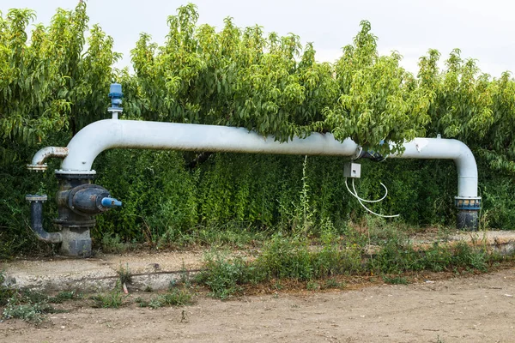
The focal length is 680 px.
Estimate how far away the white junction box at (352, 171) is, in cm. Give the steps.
Edge pixels: (343, 170), (361, 170)
Actual size ≈ 27.0 cm
Size in pixels = 361 - 343 = 18 px
Distance = focal length * actual size / size in pixels = 680 * 27.0 / 18 = 1020.0 cm
